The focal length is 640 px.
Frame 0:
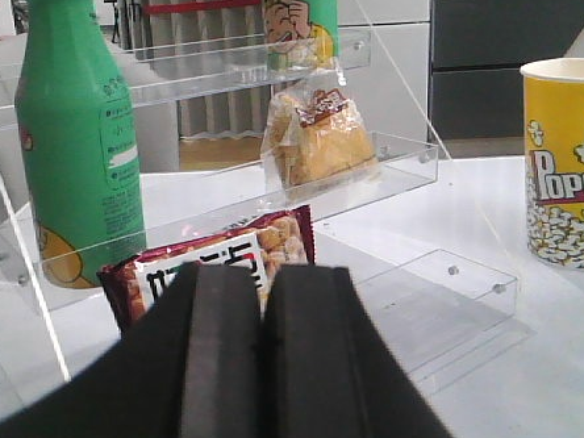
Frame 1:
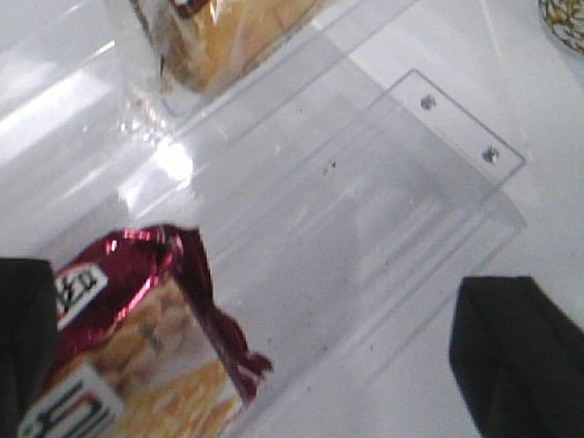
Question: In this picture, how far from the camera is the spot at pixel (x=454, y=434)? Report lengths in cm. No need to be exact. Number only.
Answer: 32

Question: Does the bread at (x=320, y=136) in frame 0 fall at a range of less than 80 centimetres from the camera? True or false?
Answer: True

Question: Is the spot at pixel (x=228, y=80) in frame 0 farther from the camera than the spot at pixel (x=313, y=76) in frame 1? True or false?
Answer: True

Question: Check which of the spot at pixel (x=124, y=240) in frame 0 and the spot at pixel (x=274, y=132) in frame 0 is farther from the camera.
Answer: spot at pixel (x=274, y=132) in frame 0

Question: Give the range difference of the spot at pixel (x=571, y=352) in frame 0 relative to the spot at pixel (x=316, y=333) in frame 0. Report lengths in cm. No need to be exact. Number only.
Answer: 39

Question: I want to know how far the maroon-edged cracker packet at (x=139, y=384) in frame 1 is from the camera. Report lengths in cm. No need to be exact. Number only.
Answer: 23

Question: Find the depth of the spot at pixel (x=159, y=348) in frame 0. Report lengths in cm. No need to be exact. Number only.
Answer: 9

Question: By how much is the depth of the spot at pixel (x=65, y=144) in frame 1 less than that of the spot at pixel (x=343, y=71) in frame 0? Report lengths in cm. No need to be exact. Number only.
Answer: 17

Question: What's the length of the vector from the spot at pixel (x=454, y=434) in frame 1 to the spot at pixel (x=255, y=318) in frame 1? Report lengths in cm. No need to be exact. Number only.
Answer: 11

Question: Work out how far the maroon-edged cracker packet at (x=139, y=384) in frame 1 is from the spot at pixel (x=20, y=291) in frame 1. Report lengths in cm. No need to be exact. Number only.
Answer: 14

